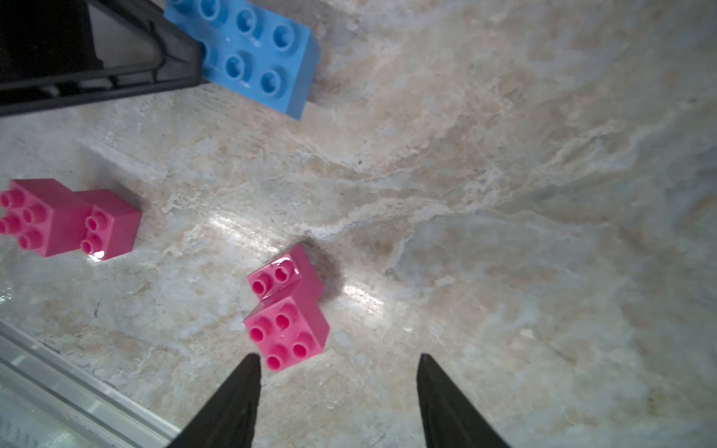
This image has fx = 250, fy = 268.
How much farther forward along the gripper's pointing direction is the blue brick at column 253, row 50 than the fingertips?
6 centimeters
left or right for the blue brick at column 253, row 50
Left
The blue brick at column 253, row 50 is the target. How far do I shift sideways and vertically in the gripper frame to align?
Left by 4 centimeters / up by 10 centimeters
